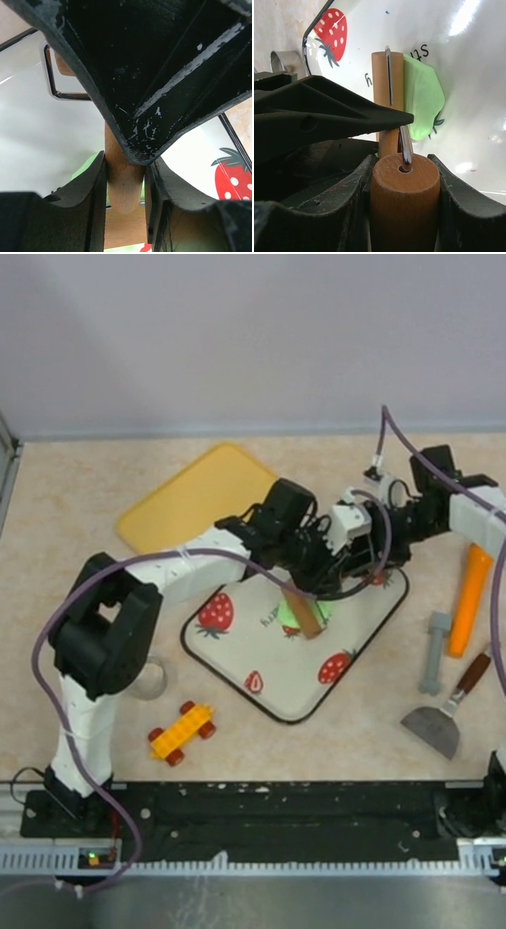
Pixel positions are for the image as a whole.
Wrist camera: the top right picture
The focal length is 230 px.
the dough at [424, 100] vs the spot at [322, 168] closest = spot at [322, 168]
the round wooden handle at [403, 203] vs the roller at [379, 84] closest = round wooden handle
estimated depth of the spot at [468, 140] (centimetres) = 19.9
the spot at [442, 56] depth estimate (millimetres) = 195
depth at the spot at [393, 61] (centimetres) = 20.0
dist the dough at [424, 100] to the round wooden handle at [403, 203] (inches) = 5.6
